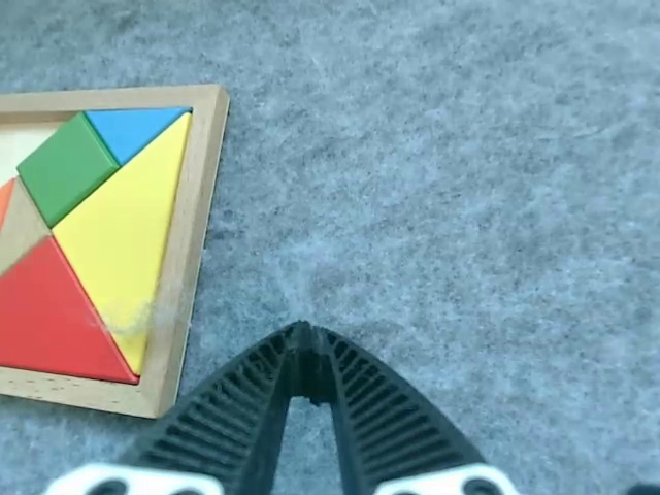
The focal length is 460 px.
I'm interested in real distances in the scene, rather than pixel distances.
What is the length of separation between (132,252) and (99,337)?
31 mm

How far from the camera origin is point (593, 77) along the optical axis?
6.16 inches

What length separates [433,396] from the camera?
14.1cm

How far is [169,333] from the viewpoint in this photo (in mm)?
155

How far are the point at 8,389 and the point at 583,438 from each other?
0.187 meters

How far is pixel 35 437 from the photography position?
0.541ft

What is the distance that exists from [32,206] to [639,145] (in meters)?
0.216

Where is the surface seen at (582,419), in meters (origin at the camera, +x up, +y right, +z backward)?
(-0.048, 0.067, -0.131)

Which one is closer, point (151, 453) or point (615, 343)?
point (151, 453)

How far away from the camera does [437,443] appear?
84 millimetres

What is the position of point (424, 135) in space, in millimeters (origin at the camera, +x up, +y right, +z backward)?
(39, 28, -164)

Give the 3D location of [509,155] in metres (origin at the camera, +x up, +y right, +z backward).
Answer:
(0.031, 0.055, -0.156)

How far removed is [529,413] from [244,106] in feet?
0.481

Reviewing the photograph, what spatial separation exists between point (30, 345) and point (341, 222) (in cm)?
11.7

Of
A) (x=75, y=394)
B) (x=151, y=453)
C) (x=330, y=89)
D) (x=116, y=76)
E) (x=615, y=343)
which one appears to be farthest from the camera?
(x=116, y=76)

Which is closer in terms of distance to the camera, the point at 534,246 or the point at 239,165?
the point at 534,246

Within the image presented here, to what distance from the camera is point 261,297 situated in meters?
0.160

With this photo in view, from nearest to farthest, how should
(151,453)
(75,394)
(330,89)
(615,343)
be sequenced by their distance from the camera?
(151,453), (615,343), (75,394), (330,89)

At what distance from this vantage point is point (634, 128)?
0.489 ft

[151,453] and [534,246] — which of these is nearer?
[151,453]

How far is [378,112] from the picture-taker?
17.0cm

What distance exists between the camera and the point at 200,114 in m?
0.175

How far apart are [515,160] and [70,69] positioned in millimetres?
194
